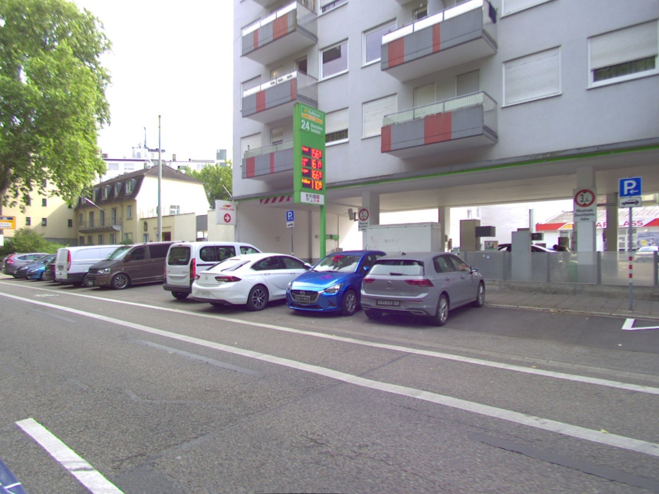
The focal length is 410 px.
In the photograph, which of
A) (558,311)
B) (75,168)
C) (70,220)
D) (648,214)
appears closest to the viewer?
(558,311)

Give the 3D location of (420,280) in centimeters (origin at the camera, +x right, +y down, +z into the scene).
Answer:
(176, 64, 816)

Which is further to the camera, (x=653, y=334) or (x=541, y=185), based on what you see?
(x=541, y=185)

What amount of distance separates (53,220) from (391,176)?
5759cm

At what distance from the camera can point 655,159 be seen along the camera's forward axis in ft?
39.5

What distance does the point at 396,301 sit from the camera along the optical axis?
325 inches

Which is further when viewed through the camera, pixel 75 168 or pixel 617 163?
pixel 75 168

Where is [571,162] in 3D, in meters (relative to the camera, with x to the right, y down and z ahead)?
(7.08, -2.40, 12.50)

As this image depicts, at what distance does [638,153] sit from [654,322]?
5.12 metres

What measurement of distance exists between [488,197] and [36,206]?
2305 inches

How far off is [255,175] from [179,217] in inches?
1050

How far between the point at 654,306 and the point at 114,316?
42.1 feet

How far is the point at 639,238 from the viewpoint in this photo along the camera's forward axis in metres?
44.1

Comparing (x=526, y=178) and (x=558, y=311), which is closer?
(x=558, y=311)

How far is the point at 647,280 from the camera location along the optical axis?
11.2 metres

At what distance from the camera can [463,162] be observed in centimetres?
1406

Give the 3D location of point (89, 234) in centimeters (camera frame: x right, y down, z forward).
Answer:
(-3231, -169, 5341)

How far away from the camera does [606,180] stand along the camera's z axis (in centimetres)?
1575

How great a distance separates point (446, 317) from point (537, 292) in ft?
18.7

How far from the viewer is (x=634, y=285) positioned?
37.2 feet

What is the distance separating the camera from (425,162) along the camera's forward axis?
1488 cm

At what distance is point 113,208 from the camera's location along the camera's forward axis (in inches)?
1993

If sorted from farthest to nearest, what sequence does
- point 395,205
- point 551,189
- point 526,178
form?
point 395,205, point 551,189, point 526,178
